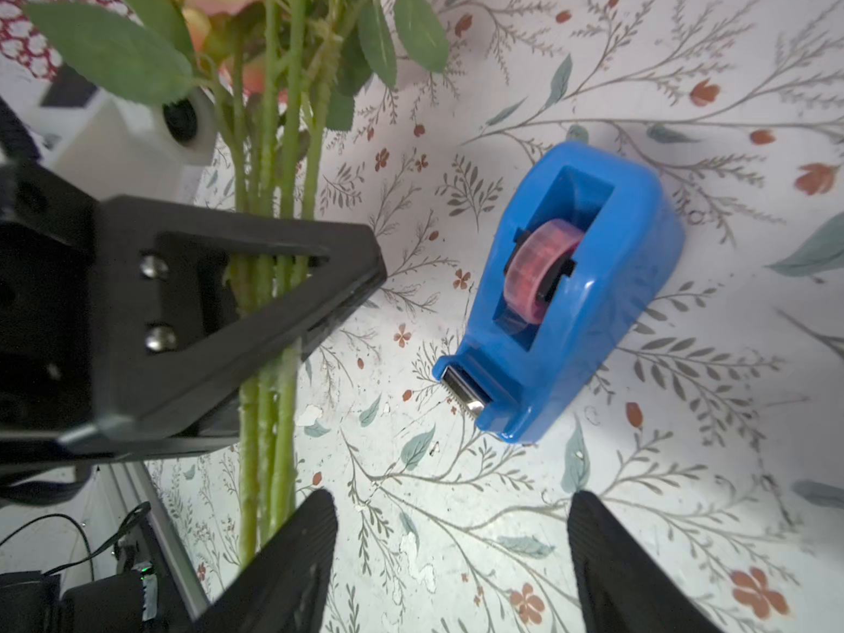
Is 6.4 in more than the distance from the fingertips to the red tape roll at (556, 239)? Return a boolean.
true
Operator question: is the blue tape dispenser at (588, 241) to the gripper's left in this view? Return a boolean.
false
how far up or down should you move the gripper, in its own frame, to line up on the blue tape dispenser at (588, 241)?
Around 1.9 in up, I think.
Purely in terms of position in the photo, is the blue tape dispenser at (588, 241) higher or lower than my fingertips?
In the photo, the blue tape dispenser at (588, 241) appears higher than the fingertips.
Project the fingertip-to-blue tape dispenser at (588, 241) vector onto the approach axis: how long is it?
Approx. 2.5 in.
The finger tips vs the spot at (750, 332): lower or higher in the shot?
In the shot, the finger tips appear lower than the spot at (750, 332).
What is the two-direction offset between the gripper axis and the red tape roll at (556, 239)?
Go 1.4 in right and 1.9 in up.
